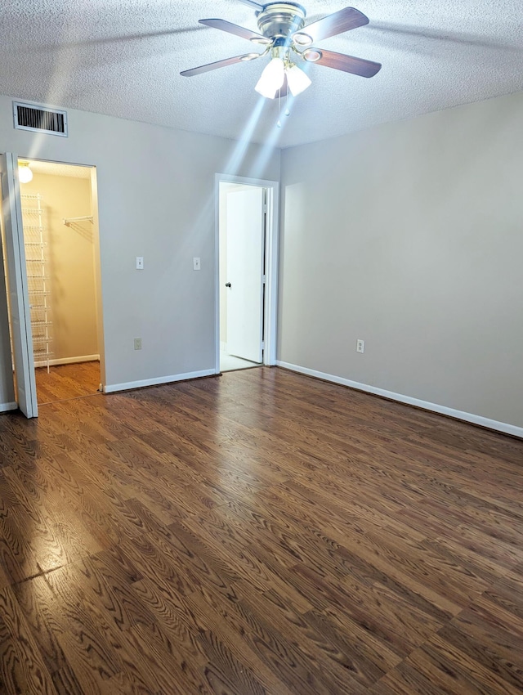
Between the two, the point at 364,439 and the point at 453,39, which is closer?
the point at 453,39

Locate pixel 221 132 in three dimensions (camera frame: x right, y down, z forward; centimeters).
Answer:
(-38, -202, 438)

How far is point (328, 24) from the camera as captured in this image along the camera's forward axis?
1887mm

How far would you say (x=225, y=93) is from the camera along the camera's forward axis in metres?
3.24

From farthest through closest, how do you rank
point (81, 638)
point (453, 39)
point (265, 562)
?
point (453, 39) → point (265, 562) → point (81, 638)

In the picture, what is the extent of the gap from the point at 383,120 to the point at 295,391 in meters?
2.48

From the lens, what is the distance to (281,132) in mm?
4277

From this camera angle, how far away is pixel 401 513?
2.34 metres

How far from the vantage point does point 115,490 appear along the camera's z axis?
252 cm

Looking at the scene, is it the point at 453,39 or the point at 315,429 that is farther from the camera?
the point at 315,429

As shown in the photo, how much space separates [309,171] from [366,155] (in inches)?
29.4

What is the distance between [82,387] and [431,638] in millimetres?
3740

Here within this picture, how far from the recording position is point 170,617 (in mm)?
1641

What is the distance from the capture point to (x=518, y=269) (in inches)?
128

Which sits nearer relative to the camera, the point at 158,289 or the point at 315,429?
the point at 315,429

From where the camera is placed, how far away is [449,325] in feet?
12.1

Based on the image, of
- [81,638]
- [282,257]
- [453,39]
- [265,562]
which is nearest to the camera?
[81,638]

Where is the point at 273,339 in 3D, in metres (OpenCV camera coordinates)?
(0.14, -0.09, 5.40)

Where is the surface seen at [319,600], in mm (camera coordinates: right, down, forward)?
(219, 946, 1738)

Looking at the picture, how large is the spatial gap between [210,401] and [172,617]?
2504mm

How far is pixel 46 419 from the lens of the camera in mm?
3578

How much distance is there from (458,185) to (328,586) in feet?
9.95

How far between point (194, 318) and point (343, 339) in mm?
1508
